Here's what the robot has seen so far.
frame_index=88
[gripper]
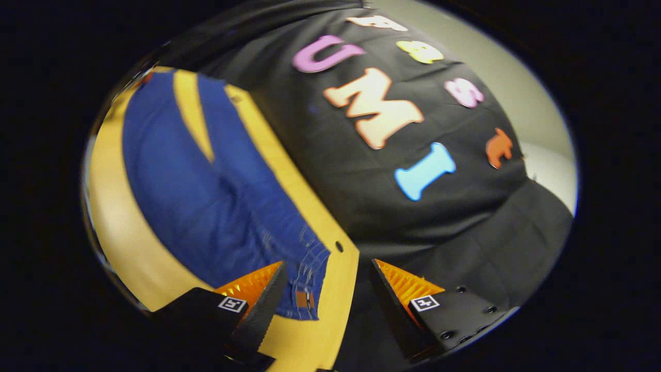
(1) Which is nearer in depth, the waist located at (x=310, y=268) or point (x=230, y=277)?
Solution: point (x=230, y=277)
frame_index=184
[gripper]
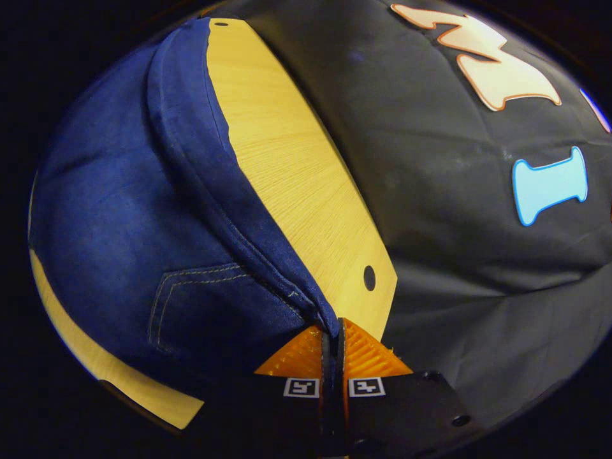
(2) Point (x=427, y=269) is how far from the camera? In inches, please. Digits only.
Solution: 21.3
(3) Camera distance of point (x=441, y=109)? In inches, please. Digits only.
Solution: 10.7
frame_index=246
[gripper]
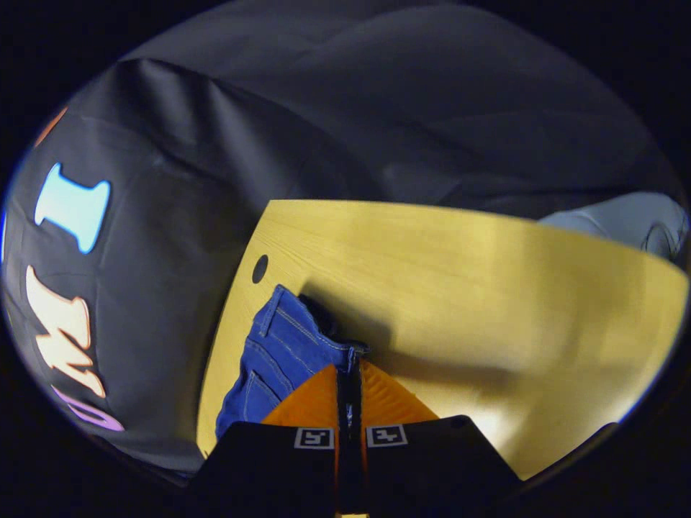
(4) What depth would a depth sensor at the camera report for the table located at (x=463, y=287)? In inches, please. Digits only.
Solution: 5.1
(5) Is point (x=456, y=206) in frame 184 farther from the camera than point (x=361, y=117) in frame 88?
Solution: no
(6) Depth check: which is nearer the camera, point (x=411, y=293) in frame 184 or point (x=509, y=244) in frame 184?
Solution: point (x=509, y=244) in frame 184
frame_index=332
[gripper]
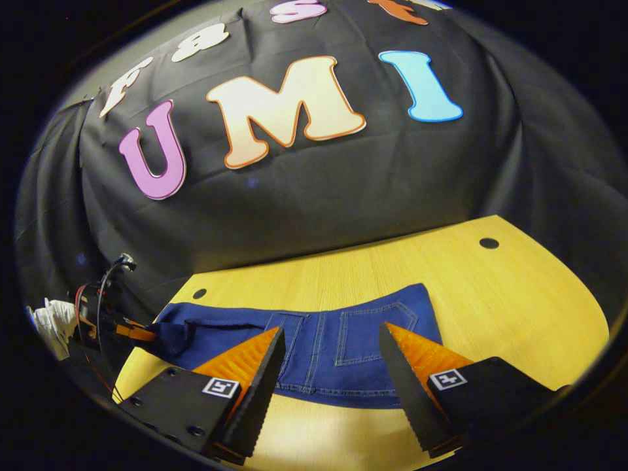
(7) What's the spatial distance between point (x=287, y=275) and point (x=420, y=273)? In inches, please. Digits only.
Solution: 14.1
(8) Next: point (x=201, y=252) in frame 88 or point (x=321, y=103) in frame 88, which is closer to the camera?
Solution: point (x=201, y=252) in frame 88
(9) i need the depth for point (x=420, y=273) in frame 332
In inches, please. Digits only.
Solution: 16.6
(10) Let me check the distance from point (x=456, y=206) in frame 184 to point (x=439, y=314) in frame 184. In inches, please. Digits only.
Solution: 19.0
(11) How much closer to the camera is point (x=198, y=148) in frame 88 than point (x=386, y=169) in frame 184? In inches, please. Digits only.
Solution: 4.6
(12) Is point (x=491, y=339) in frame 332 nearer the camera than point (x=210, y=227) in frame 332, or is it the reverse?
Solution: point (x=491, y=339) in frame 332
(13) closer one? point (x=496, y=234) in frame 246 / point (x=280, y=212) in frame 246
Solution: point (x=496, y=234) in frame 246
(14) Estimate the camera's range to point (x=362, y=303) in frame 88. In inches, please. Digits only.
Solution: 28.6
